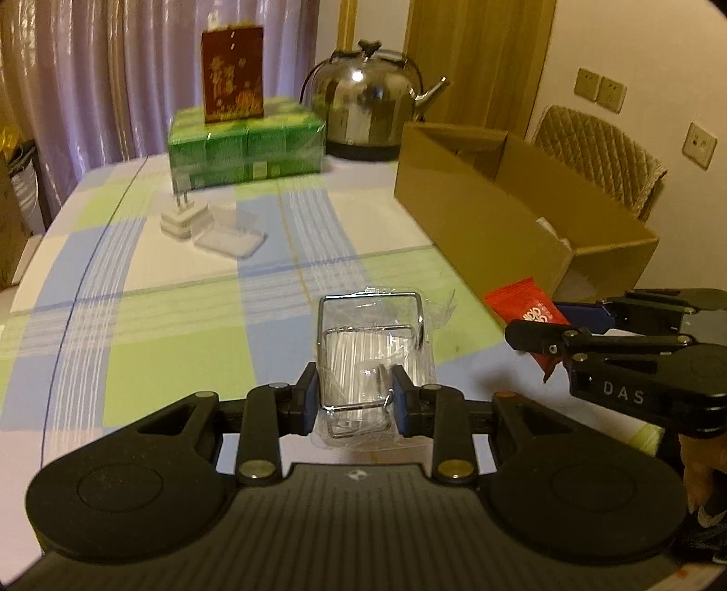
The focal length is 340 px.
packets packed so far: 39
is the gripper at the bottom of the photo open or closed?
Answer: it's partly open, with its fingers apart around a clear plastic-wrapped item.
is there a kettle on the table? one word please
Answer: yes
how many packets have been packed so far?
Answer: 39 packets
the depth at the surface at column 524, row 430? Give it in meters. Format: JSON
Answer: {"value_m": 0.070}
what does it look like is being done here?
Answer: it looks like packaged items are being picked up from the table, maybe to go in the cardboard box.
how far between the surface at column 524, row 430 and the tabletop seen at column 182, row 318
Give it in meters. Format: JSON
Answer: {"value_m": 0.327}
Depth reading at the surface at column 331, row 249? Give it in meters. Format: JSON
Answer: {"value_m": 0.421}
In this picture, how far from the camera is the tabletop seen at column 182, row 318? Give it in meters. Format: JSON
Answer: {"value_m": 0.313}
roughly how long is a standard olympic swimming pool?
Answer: 50 metres
